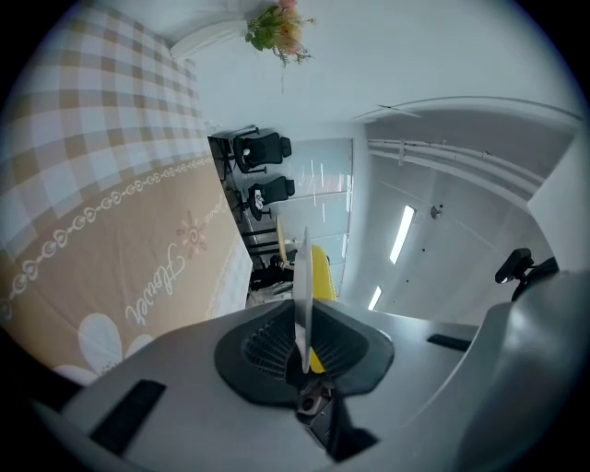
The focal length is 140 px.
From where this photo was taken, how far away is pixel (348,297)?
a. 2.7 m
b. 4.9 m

b. 4.9 m

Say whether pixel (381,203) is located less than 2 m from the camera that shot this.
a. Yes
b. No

b. No

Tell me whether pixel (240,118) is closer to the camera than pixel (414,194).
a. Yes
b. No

a. Yes

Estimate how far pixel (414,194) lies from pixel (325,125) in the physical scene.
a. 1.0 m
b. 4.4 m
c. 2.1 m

c. 2.1 m

